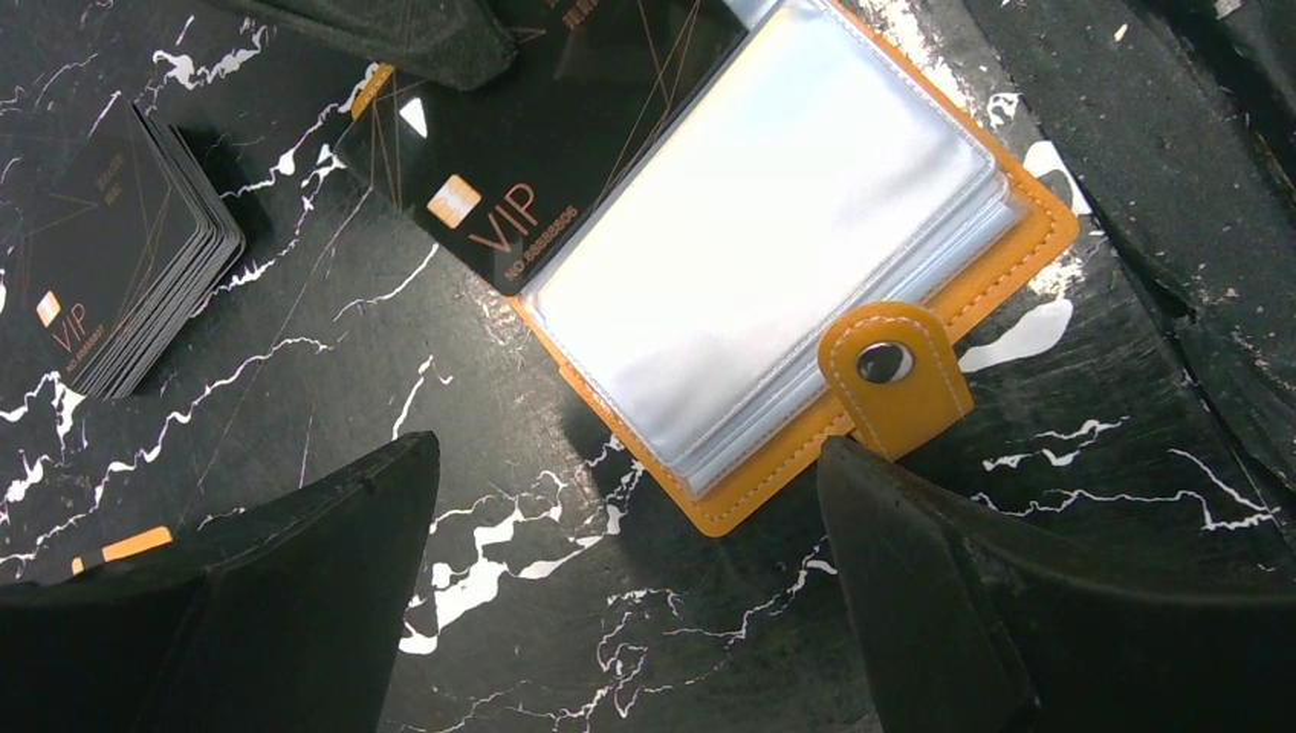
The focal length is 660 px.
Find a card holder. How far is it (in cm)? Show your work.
Position in the image: (826, 217)
Opposite edges: (641, 460), (960, 111)
Apparent size = sqrt((960 - 641)^2 + (460 - 111)^2) = 473 px
Real size: about 10.2 cm
Distance = focal length * real size / apparent size = 660 * 10.2 / 473 = 14.2 cm
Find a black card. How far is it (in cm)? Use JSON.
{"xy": [497, 161], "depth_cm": 15.2}
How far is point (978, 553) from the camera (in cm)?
8.2
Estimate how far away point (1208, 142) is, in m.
0.13
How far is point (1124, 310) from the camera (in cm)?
13.0
